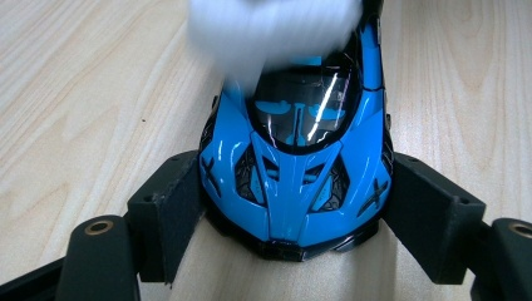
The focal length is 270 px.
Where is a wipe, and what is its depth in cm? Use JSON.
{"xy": [251, 34], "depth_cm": 6.9}
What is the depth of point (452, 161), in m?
0.115
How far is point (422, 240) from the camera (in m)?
0.072
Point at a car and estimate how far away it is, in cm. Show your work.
Location: (296, 154)
Endpoints: (199, 142), (389, 126)
Apparent size = √((389 − 199)² + (142 − 126)²) = 191 px
Physical size ≈ 6.1 cm
Depth = focal length × physical size ÷ apparent size = 270 × 6.1 ÷ 191 = 8.6 cm
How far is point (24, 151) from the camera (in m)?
0.124
